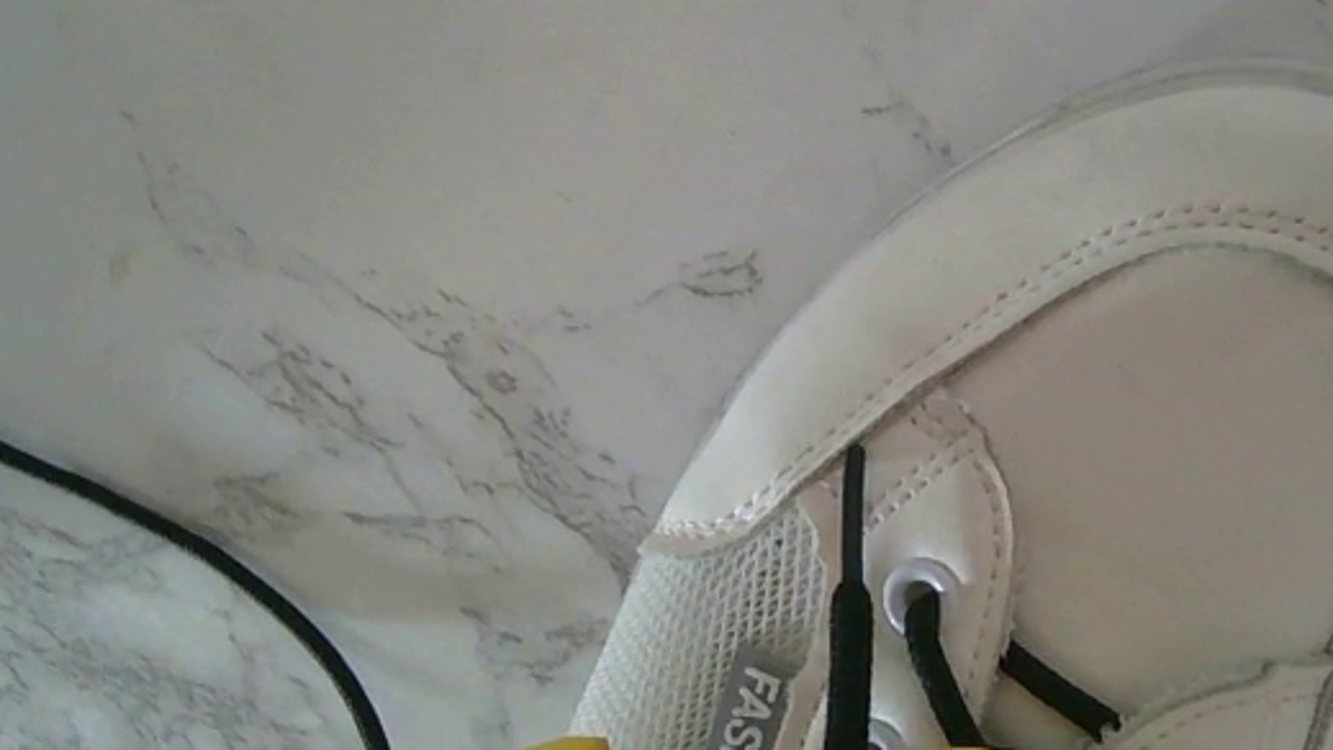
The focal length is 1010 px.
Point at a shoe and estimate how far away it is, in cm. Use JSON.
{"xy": [1090, 484], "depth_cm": 11.5}
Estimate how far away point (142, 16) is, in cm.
18.0
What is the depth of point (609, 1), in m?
0.16
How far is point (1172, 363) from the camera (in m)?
0.11
